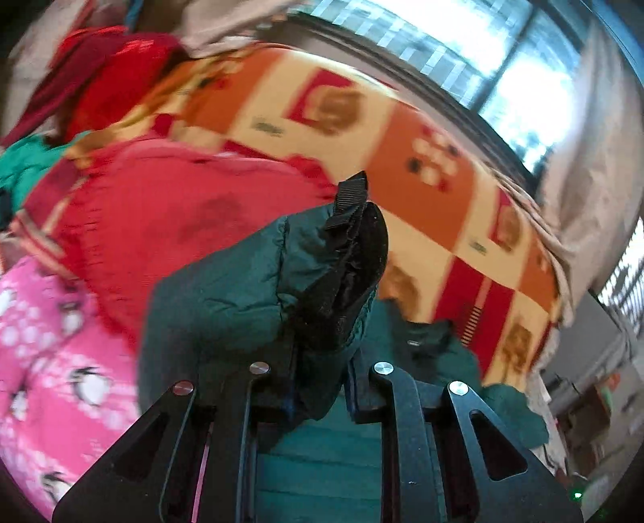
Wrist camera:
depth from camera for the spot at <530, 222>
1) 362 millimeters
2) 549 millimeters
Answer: 2)
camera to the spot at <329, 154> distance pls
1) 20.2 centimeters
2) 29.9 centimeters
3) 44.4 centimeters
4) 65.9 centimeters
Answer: 3)
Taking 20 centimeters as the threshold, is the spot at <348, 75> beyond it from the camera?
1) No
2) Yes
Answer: 2)
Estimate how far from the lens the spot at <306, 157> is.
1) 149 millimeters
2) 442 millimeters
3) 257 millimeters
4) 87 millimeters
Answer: 2)
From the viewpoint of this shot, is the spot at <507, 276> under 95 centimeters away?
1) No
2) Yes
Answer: 2)
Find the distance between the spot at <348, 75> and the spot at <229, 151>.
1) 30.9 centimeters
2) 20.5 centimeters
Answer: 1)
